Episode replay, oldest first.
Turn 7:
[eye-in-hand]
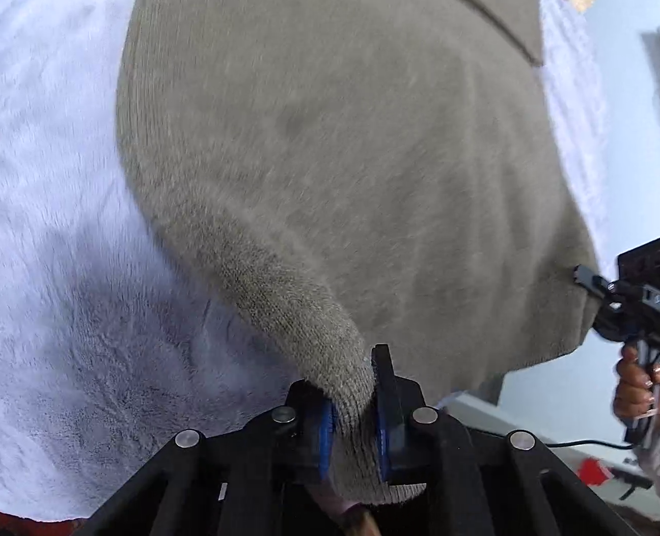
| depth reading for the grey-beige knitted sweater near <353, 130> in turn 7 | 14 cm |
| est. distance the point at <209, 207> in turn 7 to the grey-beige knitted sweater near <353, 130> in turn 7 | 7 cm |
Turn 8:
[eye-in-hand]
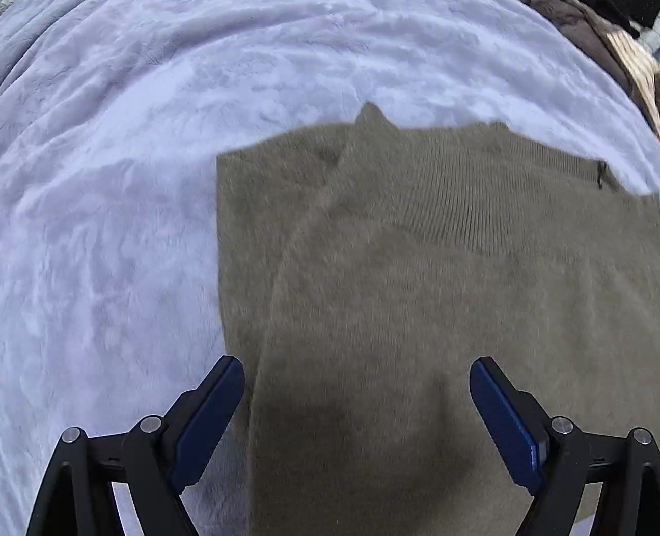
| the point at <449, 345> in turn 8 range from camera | 16 cm |
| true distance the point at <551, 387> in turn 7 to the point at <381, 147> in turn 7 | 175 cm |
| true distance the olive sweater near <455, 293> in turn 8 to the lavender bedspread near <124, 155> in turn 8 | 26 cm |
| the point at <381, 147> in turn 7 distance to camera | 14 cm |
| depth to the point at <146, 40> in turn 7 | 9 cm |
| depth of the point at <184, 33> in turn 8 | 24 cm |
